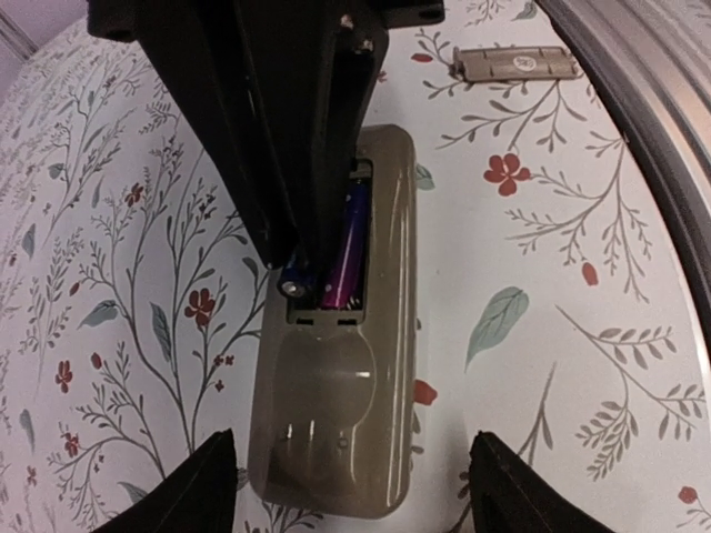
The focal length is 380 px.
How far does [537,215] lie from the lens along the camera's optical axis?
0.410 feet

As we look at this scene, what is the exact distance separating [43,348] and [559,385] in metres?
0.247

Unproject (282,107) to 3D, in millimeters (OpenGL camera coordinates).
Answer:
(-15, 33, -75)

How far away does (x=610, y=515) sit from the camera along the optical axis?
0.267ft

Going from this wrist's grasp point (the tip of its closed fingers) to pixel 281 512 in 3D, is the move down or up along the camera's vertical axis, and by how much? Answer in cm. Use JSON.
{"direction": "down", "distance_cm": 3.3}

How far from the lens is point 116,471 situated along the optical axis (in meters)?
0.125

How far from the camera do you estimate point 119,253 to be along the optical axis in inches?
6.65

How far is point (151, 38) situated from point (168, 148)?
0.134 meters

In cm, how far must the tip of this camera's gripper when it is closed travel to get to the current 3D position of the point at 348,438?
0.6

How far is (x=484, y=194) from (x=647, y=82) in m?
0.116

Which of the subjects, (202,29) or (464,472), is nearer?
(202,29)

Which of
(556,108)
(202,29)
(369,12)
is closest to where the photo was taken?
(202,29)

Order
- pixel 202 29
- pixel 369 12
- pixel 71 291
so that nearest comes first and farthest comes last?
pixel 202 29 → pixel 369 12 → pixel 71 291

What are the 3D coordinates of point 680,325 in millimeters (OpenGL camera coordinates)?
(114, -22, -96)

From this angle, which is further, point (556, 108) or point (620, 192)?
point (556, 108)

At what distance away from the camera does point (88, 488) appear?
0.125 m

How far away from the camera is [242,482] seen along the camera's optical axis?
0.114m

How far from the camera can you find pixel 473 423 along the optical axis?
0.346 ft

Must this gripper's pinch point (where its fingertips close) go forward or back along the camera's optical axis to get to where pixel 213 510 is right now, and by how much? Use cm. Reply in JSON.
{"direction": "back", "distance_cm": 1.7}

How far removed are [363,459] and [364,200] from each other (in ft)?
0.252

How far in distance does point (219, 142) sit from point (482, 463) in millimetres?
101

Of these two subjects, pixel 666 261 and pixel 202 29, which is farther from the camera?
pixel 666 261

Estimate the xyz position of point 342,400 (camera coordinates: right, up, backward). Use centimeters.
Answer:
(-0.3, -3.7, -9.7)

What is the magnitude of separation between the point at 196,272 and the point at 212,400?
54 millimetres

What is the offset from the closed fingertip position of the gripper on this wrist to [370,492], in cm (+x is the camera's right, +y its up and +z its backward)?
(0.4, -0.8, 0.7)

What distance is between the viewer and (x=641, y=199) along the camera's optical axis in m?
0.116

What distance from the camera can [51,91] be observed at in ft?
1.005
